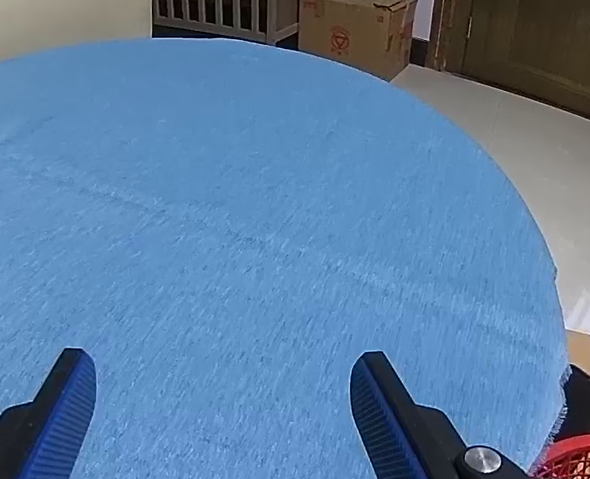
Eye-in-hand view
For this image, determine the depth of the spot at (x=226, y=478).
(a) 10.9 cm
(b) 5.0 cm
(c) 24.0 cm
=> (c)
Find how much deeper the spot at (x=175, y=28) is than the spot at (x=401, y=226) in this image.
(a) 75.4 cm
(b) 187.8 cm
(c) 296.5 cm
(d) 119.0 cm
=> (b)
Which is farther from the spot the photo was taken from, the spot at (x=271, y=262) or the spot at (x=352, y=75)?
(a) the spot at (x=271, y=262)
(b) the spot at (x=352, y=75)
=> (b)
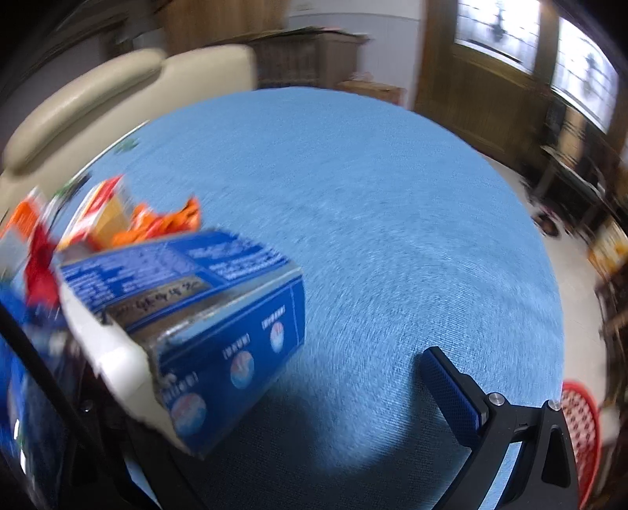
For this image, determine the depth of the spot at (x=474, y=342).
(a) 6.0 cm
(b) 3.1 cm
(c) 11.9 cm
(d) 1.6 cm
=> (c)
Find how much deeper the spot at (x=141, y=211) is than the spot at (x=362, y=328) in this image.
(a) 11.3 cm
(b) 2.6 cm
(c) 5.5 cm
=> (b)
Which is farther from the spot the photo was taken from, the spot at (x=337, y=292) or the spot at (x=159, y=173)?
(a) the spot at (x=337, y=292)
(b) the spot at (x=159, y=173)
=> (b)
